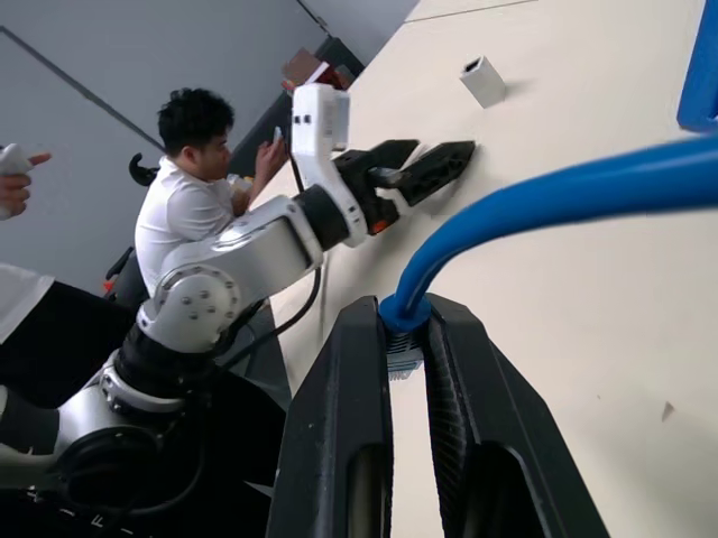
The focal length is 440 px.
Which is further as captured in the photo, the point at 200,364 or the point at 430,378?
the point at 200,364

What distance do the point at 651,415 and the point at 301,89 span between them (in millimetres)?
274

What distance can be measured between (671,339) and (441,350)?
145 millimetres

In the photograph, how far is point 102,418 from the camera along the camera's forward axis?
1.003 feet

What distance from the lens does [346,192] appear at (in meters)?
0.317

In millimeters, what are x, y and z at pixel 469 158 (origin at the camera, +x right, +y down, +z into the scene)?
(88, -84, 335)

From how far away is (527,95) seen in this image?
32.5cm

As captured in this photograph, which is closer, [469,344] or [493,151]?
[469,344]

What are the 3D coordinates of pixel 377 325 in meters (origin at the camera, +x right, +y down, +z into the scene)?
(0.004, 0.010, 0.080)

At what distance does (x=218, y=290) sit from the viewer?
0.289 metres

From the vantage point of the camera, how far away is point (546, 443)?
0.061m

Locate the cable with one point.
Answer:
[539, 202]

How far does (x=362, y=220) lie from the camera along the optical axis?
324mm

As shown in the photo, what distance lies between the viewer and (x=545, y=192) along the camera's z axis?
5.2cm

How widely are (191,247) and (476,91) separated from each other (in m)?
0.247

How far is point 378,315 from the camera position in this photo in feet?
0.277
